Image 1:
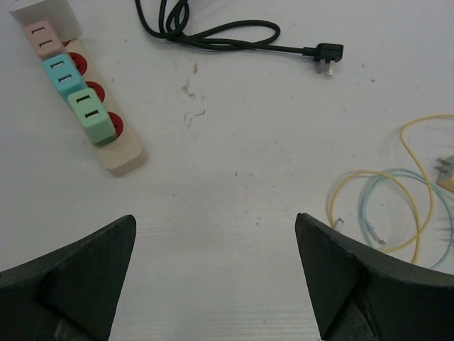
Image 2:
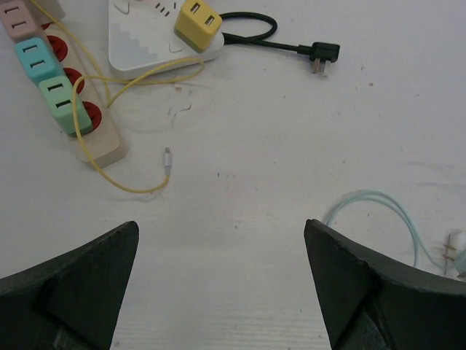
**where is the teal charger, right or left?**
left

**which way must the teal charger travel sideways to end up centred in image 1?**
right

